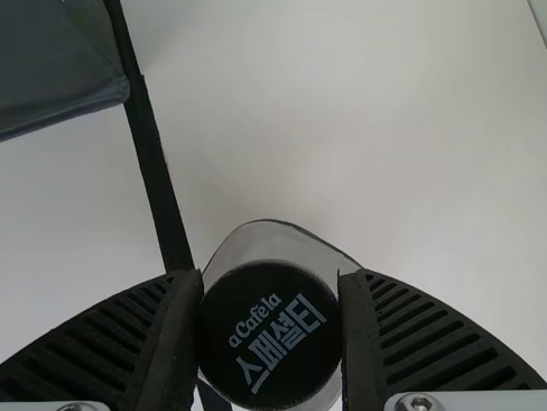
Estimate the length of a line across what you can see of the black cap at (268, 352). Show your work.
Actual size ~ 3.7 cm
Edges: (268, 261), (268, 410)
Apparent size = 410 - 261 = 149 px
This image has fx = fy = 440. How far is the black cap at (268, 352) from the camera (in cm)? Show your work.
Depth = focal length * actual size / apparent size = 440 * 3.7 / 149 = 10.9 cm
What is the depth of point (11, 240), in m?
0.307
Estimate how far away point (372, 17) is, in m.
0.335
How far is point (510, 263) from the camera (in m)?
0.309
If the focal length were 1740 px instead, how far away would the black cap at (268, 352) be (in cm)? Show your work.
Depth = focal length * actual size / apparent size = 1740 * 3.7 / 149 = 43.2 cm
